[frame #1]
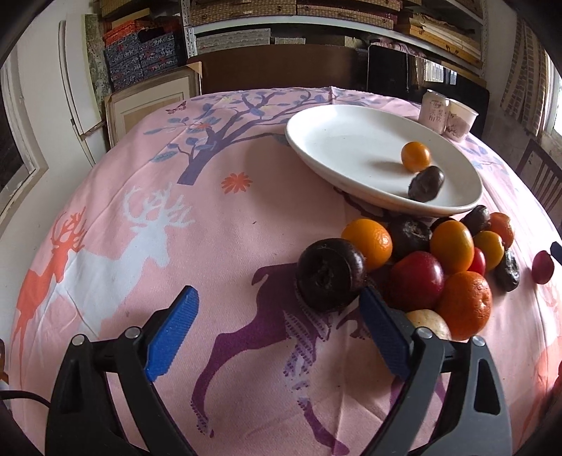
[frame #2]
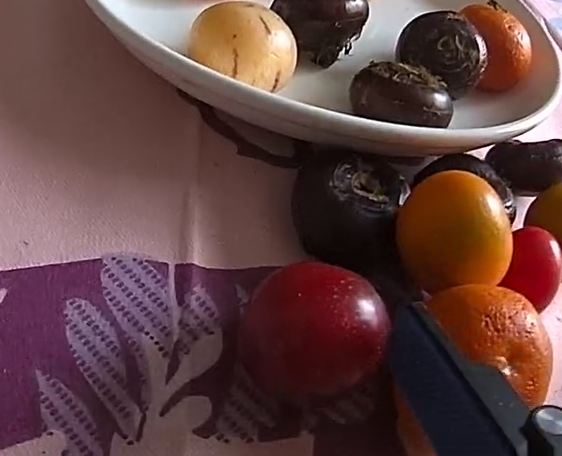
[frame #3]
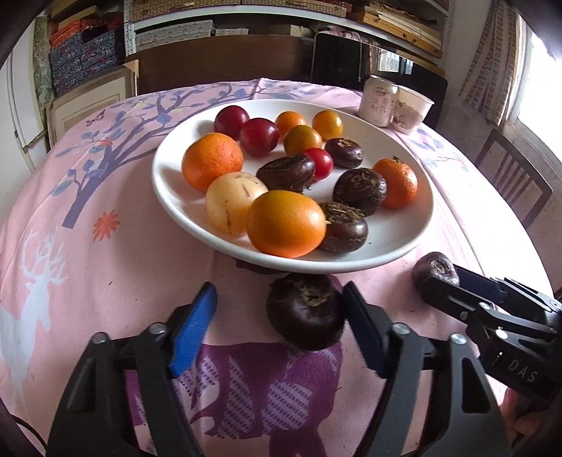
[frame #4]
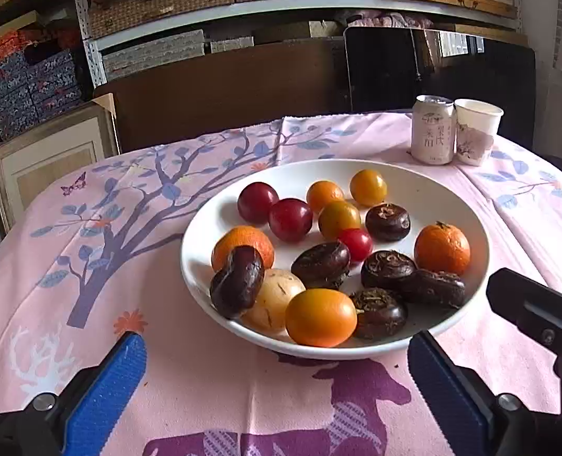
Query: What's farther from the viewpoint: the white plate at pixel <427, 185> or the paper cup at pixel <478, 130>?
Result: The paper cup, by depth.
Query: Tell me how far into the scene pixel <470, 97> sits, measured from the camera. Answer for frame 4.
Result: Depth: 1070 mm.
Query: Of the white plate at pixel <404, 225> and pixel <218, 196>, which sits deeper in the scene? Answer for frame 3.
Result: The white plate at pixel <404, 225> is further.
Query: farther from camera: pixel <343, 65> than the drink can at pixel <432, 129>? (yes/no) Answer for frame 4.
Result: Yes.
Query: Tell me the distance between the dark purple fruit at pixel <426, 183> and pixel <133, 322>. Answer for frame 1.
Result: approx 262 mm
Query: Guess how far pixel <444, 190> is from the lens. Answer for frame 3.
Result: Depth: 219 mm.
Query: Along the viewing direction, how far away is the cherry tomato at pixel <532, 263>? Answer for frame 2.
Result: Roughly 161 mm from the viewpoint.
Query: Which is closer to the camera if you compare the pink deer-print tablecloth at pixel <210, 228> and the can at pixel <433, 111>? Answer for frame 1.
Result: Pretty sure it's the pink deer-print tablecloth.
